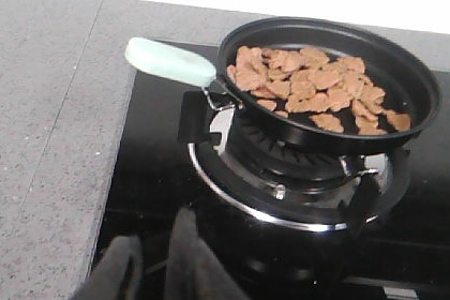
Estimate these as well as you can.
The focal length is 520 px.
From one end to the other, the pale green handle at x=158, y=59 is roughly 6.2 cm.
